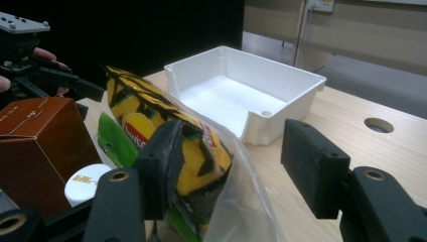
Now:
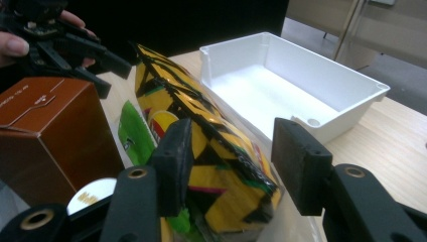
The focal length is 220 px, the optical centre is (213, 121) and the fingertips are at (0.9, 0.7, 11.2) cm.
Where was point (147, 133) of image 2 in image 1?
[123, 135]
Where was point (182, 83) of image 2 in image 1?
[146, 89]
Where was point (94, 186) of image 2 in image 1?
[85, 170]
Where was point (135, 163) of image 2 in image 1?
[116, 163]
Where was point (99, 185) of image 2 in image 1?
[90, 168]
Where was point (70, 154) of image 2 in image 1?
[61, 160]
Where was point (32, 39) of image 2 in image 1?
[10, 76]
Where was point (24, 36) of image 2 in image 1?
[3, 74]
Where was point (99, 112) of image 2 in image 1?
[80, 123]
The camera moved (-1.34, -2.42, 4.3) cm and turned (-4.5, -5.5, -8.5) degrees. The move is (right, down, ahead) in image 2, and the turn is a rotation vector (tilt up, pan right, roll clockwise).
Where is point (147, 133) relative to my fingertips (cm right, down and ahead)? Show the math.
Match in image 1: (123, 135)
Lens distortion: small
With the camera's turn undone = (123, 135) rotated by (4.5, 5.5, 8.5) degrees = (147, 106)
Shift in y = 106 − 133 = -27 px
Pixels from centre = 106 − 121 = -15 px
Depth = (focal length × move down − pixels from centre × move ahead) ÷ shift = (220 × (-2.42) − (-15) × 4.3) ÷ (-27) = (-532.4 − (-64.5)) ÷ (-27) = -467.9 ÷ (-27) = 17.3 cm
Right of the camera = (x − centre x) × depth ÷ focal length = (147 − 213) × 17.3 ÷ 220 = -5.2 cm
Down from the camera = (y − centre y) × depth ÷ focal length = (133 − 121) × 17.3 ÷ 220 = 0.9 cm
Offset = (right, down, depth) − fingertips = (-5.2, 0.9, 17.3) − (0.9, 0.7, 11.2) = (-6.1, 0.2, 6.1) cm
Would closing now pinch that exact spot? no
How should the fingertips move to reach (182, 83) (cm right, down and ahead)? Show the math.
Match in image 1: (146, 89)
Lens distortion: small
With the camera's turn undone = (146, 89) rotated by (4.5, 5.5, 8.5) degrees = (174, 64)
Shift in y = 64 − 83 = -19 px
Pixels from centre = 64 − 121 = -57 px
Depth = (focal length × move down − pixels from centre × move ahead) ÷ shift = (220 × (-2.42) − (-57) × 4.3) ÷ (-19) = (-532.4 − (-245.1)) ÷ (-19) = -287.3 ÷ (-19) = 15.1 cm
Right of the camera = (x − centre x) × depth ÷ focal length = (182 − 213) × 15.1 ÷ 220 = -2.1 cm
Down from the camera = (y − centre y) × depth ÷ focal length = (83 − 121) × 15.1 ÷ 220 = -2.6 cm
Offset = (right, down, depth) − fingertips = (-2.1, -2.6, 15.1) − (0.9, 0.7, 11.2) = (-3.0, -3.3, 3.9) cm
Would closing now pinch that exact spot? no
